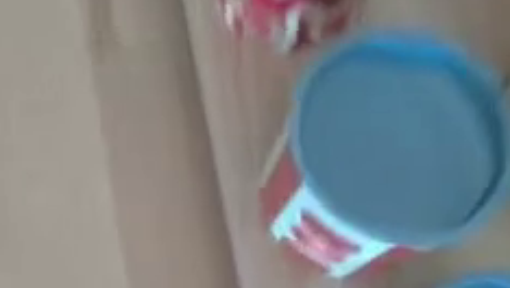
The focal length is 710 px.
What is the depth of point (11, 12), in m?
0.318
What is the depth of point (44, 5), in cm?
31.9
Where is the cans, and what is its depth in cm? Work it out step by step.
Position in the image: (402, 151)
Edge pixels: (349, 42), (413, 252)
Size in the image = sqrt((413 - 349)^2 + (252 - 42)^2) = 220 px
True size ≈ 6.4 cm
Distance = focal length * true size / size in the image = 710 * 6.4 / 220 = 20.7 cm
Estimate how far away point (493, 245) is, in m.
0.251
